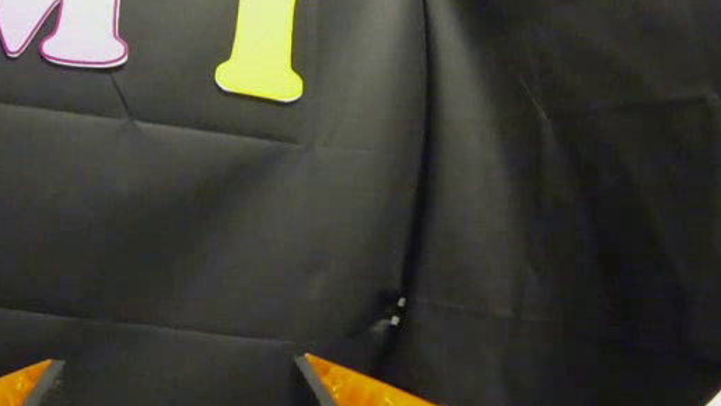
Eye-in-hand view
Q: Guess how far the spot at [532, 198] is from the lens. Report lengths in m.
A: It's 0.716 metres away.
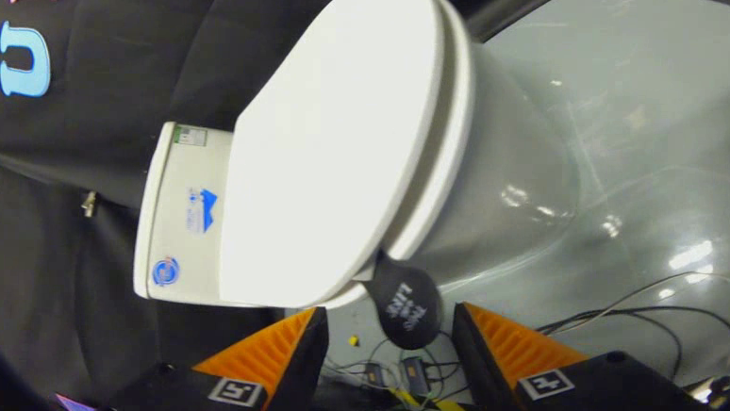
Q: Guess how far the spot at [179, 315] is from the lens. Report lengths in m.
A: It's 0.982 metres away.
